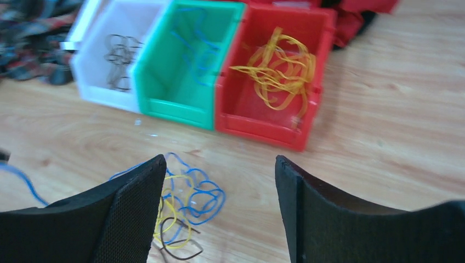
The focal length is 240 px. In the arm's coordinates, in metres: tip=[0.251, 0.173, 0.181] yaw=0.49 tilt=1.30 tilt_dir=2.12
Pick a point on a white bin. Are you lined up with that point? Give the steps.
White bin: at (130, 17)
Spot straight below the gripper: (251, 199)
Error right in the image ≈ -0.207 m
Error up in the image ≈ 0.317 m
Image right, in the arm's axes = (cos(yaw), sin(yaw)) = (cos(0.49), sin(0.49)) = (0.882, 0.471)
Image up, in the arm's axes = (-sin(yaw), cos(yaw)) = (-0.471, 0.882)
Move = error right × image right + error up × image up = -0.207 × (0.882, 0.471) + 0.317 × (-0.471, 0.882) = (-0.332, 0.182) m
New position = tip + move = (0.251, 0.173) + (-0.332, 0.182) = (-0.081, 0.355) m
Distance to move = √((-0.332)² + 0.182²) = 0.379 m
Lined up (within 0.02 m)? 0.379 ≥ 0.02, so no
